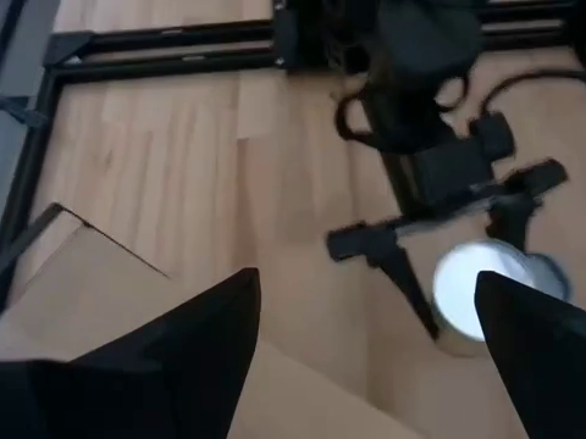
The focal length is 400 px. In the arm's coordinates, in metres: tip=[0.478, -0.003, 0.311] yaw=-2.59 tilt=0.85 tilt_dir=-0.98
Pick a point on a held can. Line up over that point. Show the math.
Held can: pixel (460, 287)
Where the gripper would land: (366, 395)
Offset right in the image ≈ 0.061 m
Offset up in the image ≈ 0.052 m
Image right, in the arm's axes = (cos(yaw), sin(yaw)) = (cos(-2.59), sin(-2.59)) = (-0.852, -0.524)
Image up, in the arm's axes = (-sin(yaw), cos(yaw)) = (0.524, -0.852)
Move = offset right × image right + offset up × image up = 0.061 × (-0.852, -0.524) + 0.052 × (0.524, -0.852) = (-0.025, -0.076) m
New position = tip + move = (0.478, -0.003) + (-0.025, -0.076) = (0.453, -0.079) m
Length of the move = √((-0.025)² + (-0.076)²) = 0.080 m
Lined up to begin with (within 0.02 m)? 0.080 ≥ 0.02, so no
